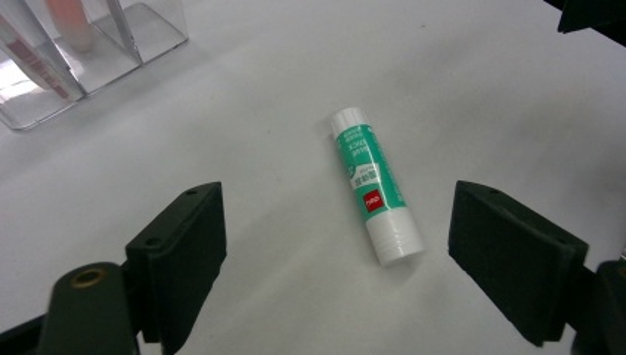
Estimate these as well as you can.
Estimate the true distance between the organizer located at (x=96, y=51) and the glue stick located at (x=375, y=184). 18.3 cm
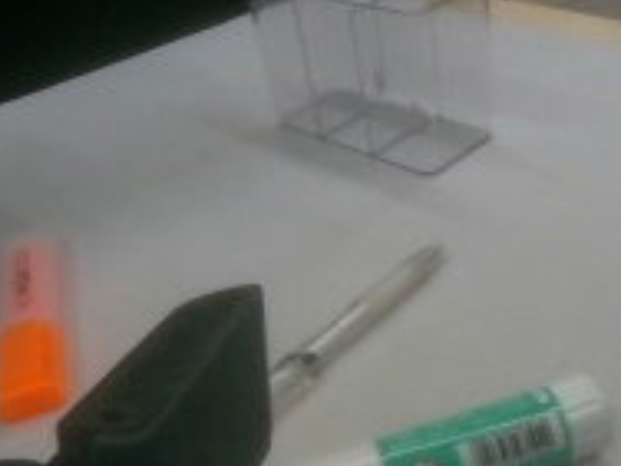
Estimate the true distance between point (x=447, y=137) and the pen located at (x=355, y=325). 14.3 cm
